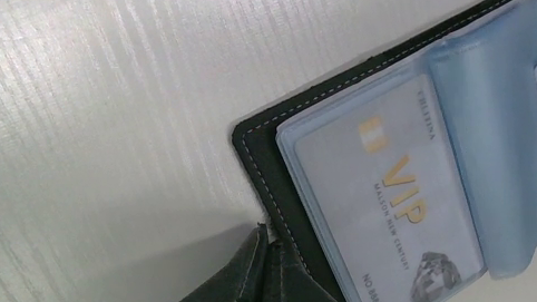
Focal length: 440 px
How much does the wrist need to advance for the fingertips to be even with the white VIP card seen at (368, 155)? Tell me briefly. Roughly 0.023 metres.
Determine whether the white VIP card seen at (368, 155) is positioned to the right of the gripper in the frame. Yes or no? yes
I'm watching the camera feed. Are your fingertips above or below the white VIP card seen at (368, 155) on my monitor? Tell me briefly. In the picture, the fingertips are below the white VIP card seen at (368, 155).
